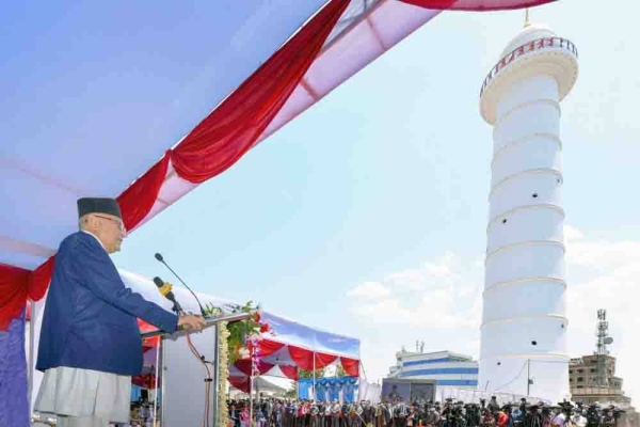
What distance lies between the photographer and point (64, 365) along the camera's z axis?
5.81 ft

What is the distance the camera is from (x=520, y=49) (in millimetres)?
31359

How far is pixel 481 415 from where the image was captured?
50.5 feet

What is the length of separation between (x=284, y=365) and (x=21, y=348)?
12614 millimetres

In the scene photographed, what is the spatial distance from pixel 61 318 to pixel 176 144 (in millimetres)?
2398

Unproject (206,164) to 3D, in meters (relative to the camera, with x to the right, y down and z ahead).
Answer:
(-0.80, -0.34, 3.47)

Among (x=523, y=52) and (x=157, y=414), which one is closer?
(x=157, y=414)

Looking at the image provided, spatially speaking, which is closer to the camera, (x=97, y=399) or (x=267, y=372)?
(x=97, y=399)

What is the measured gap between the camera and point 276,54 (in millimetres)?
2908

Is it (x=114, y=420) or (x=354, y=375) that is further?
(x=354, y=375)

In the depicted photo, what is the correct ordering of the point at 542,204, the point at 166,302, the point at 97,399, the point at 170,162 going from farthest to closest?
1. the point at 542,204
2. the point at 166,302
3. the point at 170,162
4. the point at 97,399

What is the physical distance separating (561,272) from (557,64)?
43.7 ft

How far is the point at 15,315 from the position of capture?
6906mm

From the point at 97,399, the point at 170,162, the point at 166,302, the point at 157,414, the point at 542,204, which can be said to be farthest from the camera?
the point at 542,204

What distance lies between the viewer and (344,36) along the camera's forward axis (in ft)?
10.2

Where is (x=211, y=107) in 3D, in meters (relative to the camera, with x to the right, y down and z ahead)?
(-0.78, -0.77, 3.54)

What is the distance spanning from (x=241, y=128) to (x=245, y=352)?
13.2ft

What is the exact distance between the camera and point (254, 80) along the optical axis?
3039mm

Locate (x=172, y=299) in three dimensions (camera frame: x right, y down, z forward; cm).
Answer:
(-69, 40, 228)

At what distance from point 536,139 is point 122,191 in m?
29.1

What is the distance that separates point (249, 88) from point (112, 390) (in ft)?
6.36

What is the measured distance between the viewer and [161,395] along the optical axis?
2881mm

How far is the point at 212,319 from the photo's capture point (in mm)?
2008
